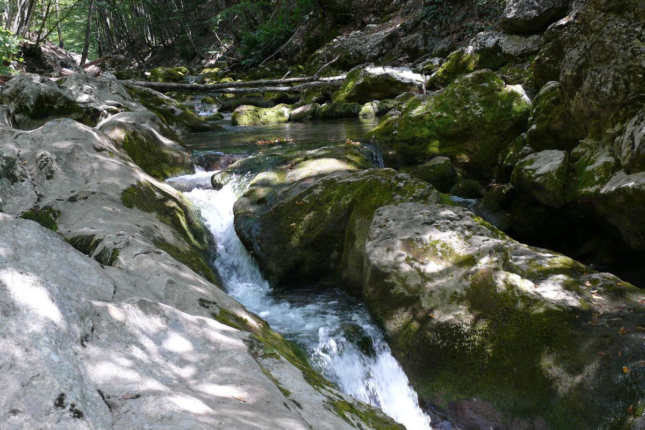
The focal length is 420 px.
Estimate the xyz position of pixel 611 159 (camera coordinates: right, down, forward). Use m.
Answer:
(3.56, -0.68, 5.11)

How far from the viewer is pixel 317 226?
5836mm

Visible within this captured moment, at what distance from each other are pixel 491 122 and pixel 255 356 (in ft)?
24.2

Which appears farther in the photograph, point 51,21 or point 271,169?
point 51,21

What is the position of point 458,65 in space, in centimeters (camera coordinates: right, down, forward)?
(510, -560, 1559)

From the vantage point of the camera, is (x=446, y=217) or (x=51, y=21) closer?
(x=446, y=217)

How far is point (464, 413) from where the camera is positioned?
3760 mm

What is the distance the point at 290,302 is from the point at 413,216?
2.02m

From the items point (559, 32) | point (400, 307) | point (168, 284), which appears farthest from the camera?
point (559, 32)

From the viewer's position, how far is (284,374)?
2523mm

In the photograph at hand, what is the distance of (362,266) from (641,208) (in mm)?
3107

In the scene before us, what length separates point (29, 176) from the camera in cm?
485

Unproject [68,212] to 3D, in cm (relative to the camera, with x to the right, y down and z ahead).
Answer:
(-269, -3, 440)

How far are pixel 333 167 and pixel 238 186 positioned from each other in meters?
1.87

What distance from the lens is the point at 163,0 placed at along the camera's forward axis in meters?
38.1

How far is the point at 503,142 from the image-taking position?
26.9ft

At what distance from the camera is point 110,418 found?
1.57 meters

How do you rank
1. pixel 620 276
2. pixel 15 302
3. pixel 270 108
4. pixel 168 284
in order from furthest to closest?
1. pixel 270 108
2. pixel 620 276
3. pixel 168 284
4. pixel 15 302

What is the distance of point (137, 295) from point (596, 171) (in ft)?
17.8

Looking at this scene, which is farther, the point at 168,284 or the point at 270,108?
the point at 270,108

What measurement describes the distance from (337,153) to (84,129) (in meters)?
4.20

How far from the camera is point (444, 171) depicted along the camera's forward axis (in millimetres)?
7805

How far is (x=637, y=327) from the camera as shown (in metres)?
3.36
